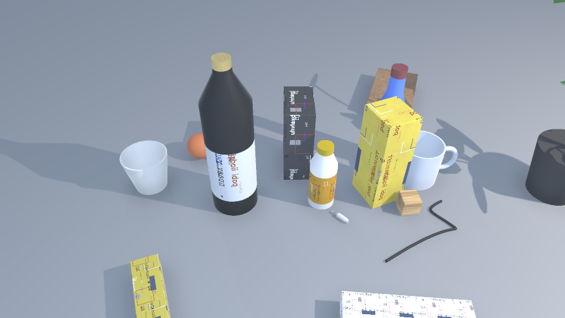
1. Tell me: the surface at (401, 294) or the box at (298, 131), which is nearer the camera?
the surface at (401, 294)
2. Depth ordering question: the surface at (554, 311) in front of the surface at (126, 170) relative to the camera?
yes
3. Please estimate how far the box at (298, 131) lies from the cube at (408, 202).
24.6 cm
